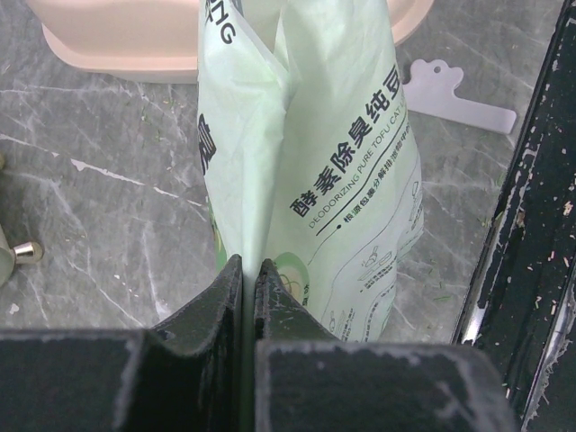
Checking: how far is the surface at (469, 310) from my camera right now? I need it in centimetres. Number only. 33.5
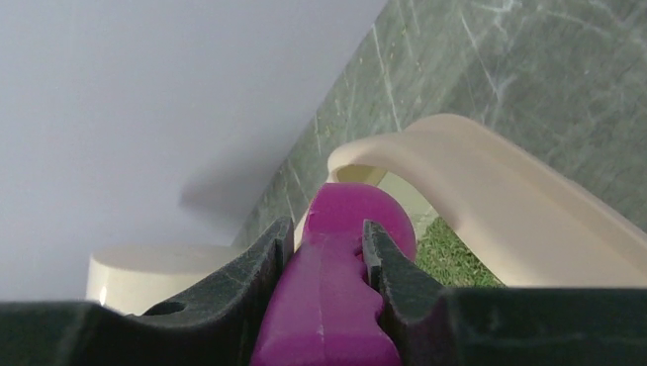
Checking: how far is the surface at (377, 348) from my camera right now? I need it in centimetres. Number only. 6.8
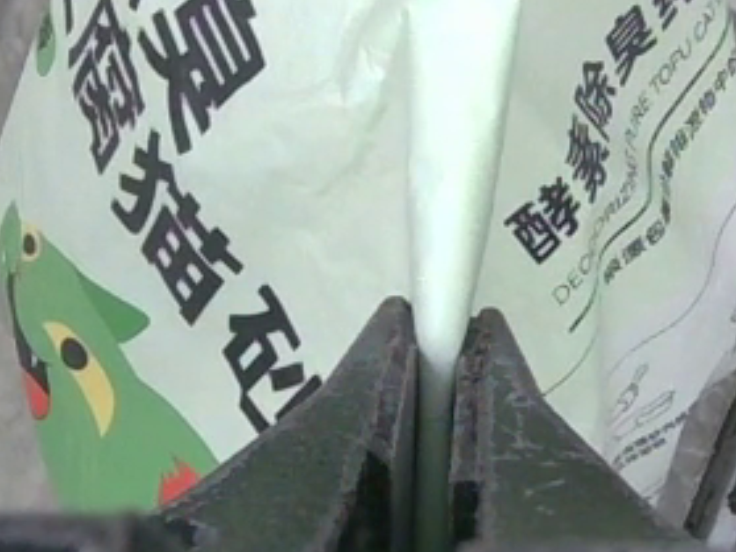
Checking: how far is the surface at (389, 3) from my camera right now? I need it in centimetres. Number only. 14.8
